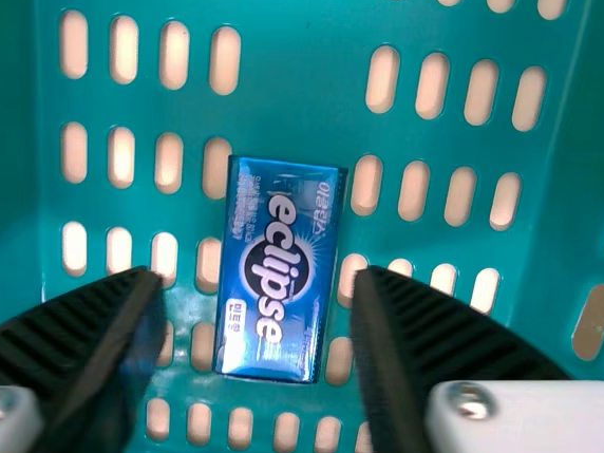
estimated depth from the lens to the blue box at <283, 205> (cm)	13.6
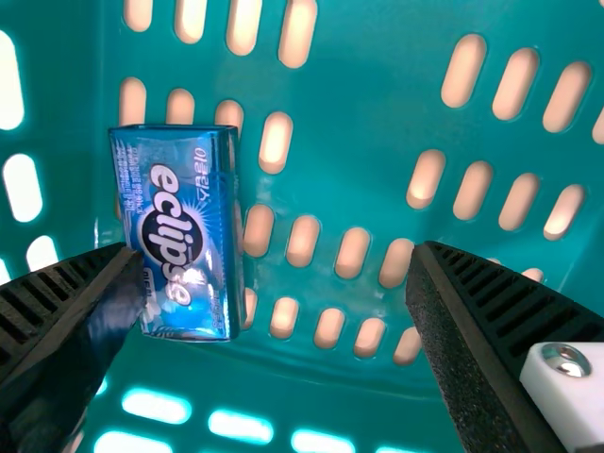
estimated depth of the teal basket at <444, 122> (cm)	12.8
